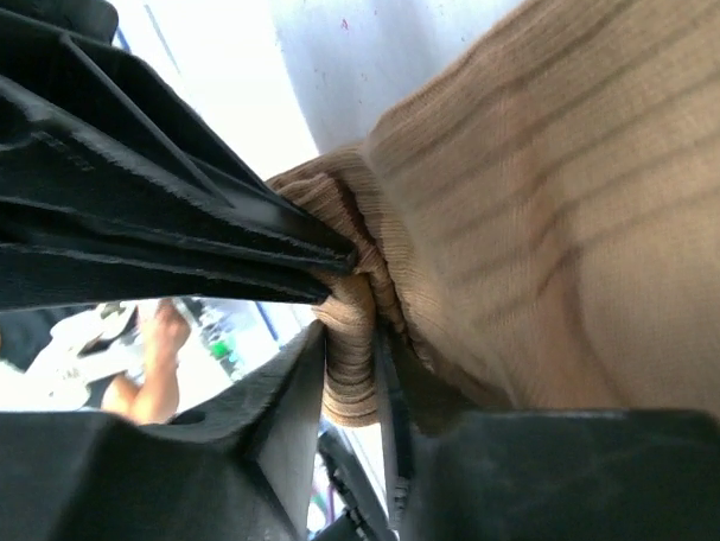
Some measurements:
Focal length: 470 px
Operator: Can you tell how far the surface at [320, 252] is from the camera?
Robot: 113 millimeters.
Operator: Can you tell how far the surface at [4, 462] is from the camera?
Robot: 33 millimeters.
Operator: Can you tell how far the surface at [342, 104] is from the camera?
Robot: 122 millimeters.
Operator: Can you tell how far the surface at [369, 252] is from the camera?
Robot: 125 millimeters.
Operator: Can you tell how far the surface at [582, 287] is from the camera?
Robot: 76 millimeters.
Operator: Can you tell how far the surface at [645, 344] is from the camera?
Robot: 70 millimeters.
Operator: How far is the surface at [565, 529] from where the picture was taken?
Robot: 29 millimeters.
